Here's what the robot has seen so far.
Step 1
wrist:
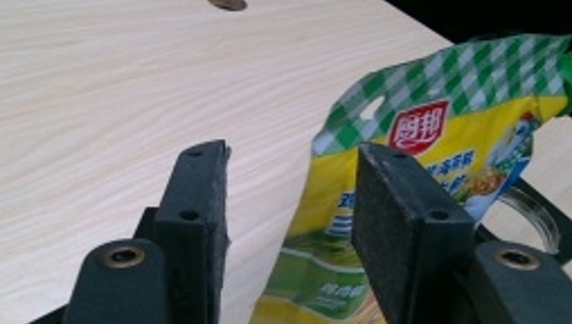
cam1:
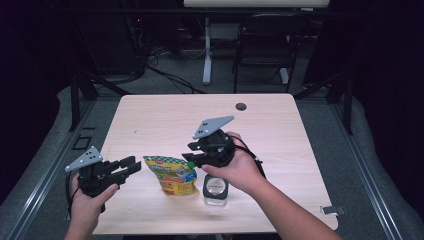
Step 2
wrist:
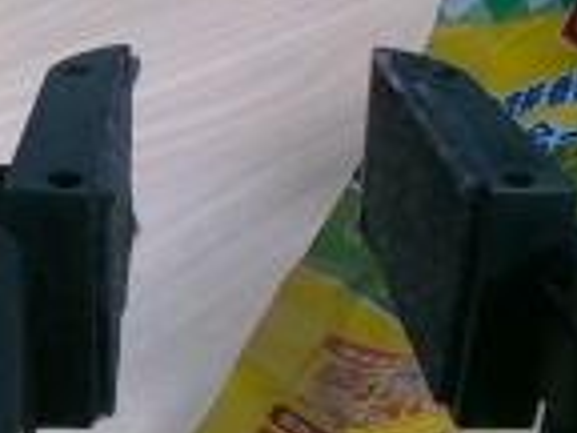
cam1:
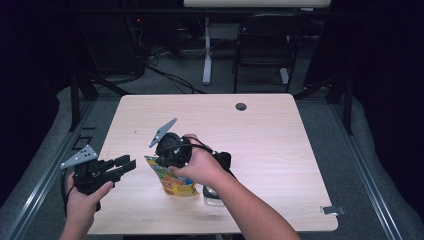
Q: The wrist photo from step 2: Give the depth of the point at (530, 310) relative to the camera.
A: roughly 8.4 cm
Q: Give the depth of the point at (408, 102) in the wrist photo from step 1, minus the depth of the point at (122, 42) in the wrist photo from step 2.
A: -24.9 cm
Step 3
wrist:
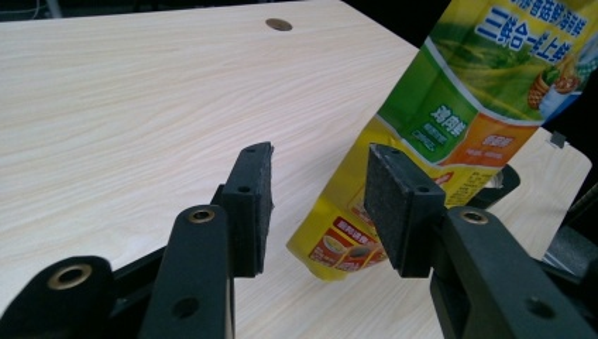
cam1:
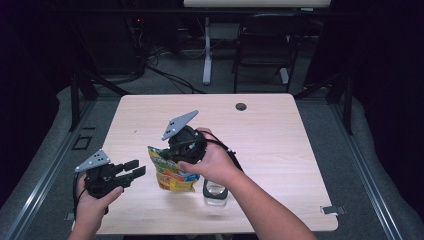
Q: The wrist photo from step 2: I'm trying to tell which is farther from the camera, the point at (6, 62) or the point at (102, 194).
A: the point at (6, 62)
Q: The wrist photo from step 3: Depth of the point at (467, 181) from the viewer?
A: roughly 16.4 cm
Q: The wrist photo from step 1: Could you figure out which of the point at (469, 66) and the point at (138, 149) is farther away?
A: the point at (138, 149)
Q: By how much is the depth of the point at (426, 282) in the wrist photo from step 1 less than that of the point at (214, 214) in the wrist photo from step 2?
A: 25.1 cm
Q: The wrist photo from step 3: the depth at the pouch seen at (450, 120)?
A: roughly 14.0 cm
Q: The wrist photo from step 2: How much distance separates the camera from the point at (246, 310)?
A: roughly 31.0 cm
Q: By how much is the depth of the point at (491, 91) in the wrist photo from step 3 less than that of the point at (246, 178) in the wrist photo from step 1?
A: 24.1 cm
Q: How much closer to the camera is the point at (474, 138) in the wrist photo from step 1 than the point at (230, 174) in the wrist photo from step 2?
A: 18.2 cm
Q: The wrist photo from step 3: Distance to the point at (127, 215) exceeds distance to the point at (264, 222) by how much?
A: roughly 16.3 cm
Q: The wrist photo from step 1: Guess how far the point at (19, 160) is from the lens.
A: roughly 32.8 cm
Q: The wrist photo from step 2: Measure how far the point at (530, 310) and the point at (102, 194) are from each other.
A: roughly 4.1 cm
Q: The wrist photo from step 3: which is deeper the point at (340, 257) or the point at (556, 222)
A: the point at (556, 222)
